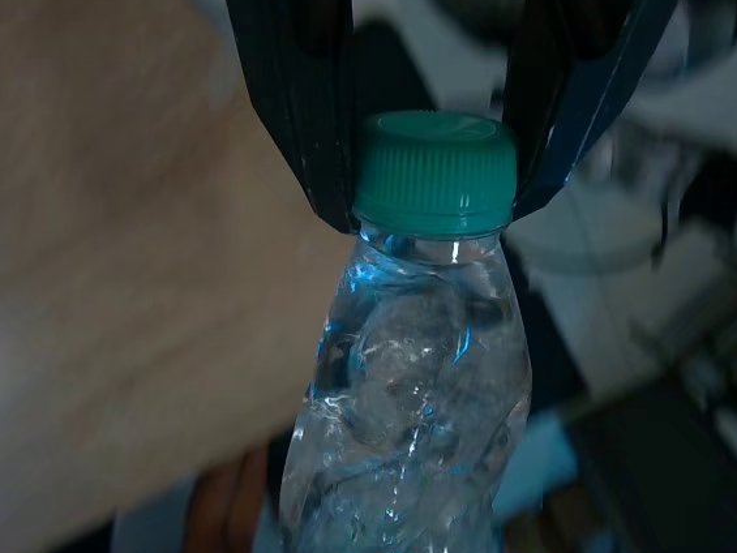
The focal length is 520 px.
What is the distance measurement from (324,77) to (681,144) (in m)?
0.38

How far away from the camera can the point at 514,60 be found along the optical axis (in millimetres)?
86

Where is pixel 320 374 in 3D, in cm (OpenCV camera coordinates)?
(-1.1, 2.2, 11.4)

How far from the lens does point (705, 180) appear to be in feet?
1.24

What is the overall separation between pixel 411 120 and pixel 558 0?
0.03 metres

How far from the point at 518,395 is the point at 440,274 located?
3.9 cm

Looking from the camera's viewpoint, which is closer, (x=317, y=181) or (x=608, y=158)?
(x=317, y=181)

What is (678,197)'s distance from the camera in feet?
1.27

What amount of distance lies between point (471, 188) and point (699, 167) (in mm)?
379

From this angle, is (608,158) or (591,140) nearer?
(591,140)

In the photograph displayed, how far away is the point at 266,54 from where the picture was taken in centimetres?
6.7

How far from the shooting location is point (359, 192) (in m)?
0.09

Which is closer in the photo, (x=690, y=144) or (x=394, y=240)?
(x=394, y=240)

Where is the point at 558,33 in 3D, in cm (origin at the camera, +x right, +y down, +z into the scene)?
(2.6, -3.4, 7.1)

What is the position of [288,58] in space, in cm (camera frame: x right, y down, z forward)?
(-1.0, -2.8, 6.7)

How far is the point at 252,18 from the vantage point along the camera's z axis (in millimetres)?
65

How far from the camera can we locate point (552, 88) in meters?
0.07

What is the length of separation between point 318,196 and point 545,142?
0.04 meters

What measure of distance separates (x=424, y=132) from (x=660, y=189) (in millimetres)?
372

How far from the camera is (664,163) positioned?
1.231 feet

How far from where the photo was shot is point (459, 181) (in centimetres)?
7.8
